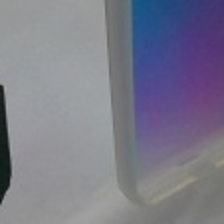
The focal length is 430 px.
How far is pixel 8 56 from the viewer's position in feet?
0.794

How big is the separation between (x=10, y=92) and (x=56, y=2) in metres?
0.082

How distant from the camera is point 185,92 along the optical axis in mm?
139

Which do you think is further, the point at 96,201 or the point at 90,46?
the point at 90,46

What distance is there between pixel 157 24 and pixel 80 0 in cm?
18.2

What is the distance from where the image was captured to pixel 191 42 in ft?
0.422

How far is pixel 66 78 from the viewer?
24.5 centimetres

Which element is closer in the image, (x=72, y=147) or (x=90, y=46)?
(x=72, y=147)

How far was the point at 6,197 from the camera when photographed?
193 millimetres

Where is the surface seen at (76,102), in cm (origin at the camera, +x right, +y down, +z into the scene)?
(-1.9, -0.6, 23.7)

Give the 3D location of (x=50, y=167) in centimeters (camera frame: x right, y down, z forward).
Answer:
(-2.9, 2.6, 20.8)

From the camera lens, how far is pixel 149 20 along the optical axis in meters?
0.115

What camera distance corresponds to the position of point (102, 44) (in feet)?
0.885

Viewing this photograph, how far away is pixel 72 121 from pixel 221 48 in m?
0.109

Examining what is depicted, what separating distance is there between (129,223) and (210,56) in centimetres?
9.9

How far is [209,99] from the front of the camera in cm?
14.8

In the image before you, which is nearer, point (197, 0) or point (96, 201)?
point (197, 0)
